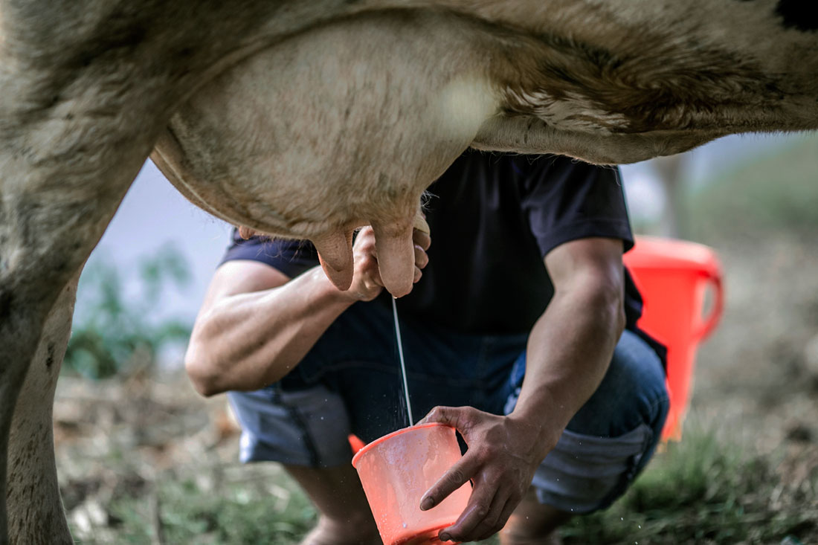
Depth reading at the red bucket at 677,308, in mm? 2061 millimetres
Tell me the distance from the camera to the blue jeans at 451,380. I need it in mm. 1522 millimetres
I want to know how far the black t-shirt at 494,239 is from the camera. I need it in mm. 1510 millimetres
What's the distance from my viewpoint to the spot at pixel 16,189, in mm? 949 millimetres
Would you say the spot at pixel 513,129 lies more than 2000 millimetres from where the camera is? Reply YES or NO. NO
